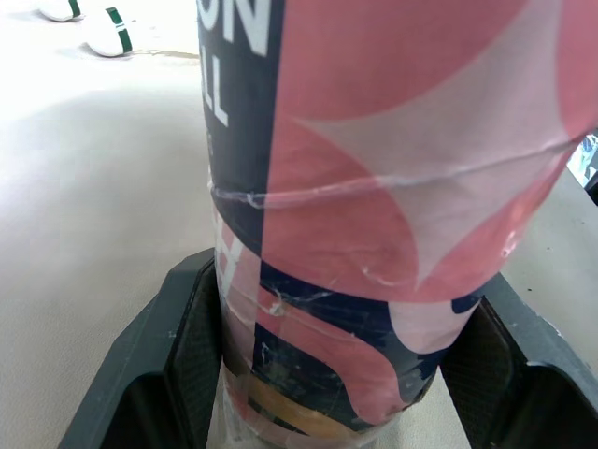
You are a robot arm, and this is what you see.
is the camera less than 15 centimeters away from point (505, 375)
yes

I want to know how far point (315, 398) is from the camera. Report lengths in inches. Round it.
Looks like 3 inches.

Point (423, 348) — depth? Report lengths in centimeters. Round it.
About 6 centimeters from the camera.

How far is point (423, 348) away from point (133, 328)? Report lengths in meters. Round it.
They're about 0.05 meters apart.

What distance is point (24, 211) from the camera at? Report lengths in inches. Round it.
Around 5 inches.

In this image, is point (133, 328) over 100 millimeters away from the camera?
no

